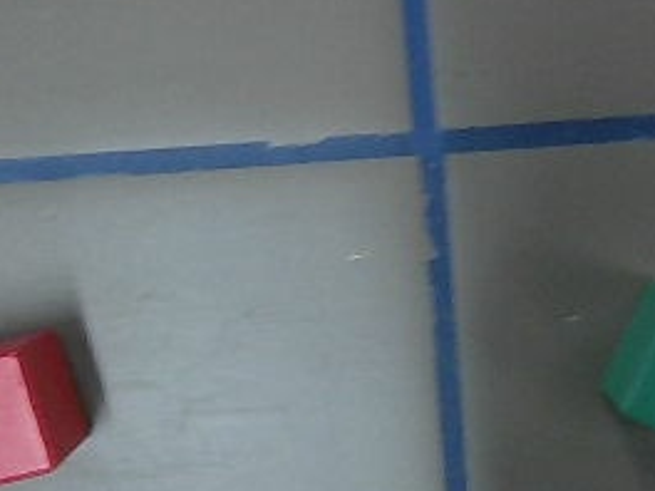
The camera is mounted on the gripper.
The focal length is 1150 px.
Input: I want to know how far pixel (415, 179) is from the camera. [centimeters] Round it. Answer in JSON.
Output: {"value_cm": 46}
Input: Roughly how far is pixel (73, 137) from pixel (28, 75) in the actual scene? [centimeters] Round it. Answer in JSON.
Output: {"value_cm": 3}
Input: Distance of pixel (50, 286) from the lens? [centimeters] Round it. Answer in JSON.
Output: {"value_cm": 47}
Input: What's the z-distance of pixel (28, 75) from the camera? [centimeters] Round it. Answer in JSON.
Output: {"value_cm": 46}
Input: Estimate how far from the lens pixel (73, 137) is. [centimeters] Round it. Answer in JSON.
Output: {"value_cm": 46}
